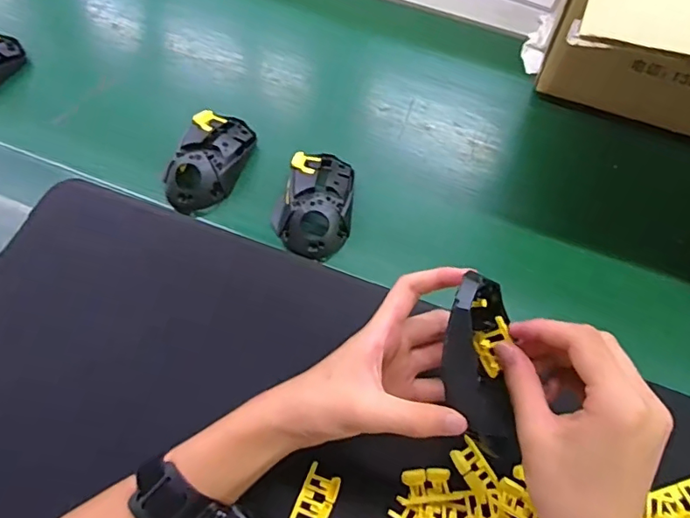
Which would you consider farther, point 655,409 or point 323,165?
point 323,165

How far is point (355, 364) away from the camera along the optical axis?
33.7cm

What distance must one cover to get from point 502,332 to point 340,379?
0.111 meters

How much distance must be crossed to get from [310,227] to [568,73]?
12.91 inches

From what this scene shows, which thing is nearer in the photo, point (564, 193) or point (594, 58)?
point (594, 58)

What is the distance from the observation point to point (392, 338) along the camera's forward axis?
0.348m

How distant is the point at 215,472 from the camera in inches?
13.36

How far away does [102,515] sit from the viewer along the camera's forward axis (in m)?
0.330

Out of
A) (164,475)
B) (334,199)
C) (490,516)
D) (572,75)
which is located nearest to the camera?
(164,475)

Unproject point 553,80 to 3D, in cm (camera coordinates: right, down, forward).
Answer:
(22.8, -19.5, 57.4)

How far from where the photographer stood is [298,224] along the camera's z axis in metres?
0.486

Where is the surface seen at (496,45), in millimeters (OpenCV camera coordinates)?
(194, -273, 675)

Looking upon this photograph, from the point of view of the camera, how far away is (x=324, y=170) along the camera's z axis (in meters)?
0.515

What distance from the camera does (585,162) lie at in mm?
603

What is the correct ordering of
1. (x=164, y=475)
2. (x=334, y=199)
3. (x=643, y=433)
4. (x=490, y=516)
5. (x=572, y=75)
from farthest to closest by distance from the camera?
(x=572, y=75), (x=334, y=199), (x=490, y=516), (x=164, y=475), (x=643, y=433)

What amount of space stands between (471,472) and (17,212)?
47.0 cm

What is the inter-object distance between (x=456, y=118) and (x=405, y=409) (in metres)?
0.383

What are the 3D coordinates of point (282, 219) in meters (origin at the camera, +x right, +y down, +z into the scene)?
(-0.060, -0.038, 0.509)

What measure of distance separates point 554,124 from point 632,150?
92 millimetres

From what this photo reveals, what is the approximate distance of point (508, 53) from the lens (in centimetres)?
65.9

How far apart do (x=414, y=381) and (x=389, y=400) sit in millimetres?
65

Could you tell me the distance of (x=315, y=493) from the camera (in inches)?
15.23

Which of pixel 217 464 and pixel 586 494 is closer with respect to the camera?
pixel 586 494
